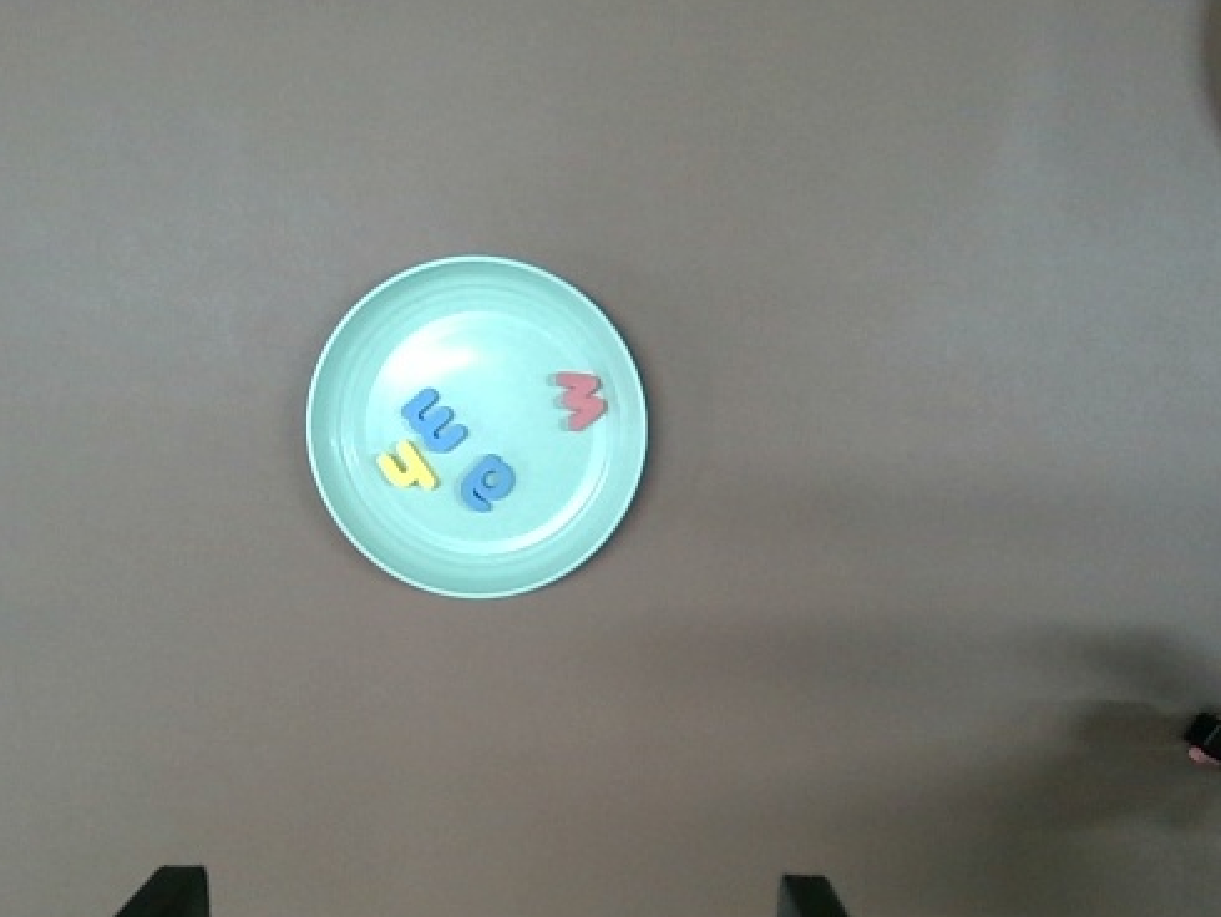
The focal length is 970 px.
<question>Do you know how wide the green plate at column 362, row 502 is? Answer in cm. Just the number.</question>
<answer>20.0</answer>
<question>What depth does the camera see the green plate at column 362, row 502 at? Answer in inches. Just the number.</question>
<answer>23.0</answer>
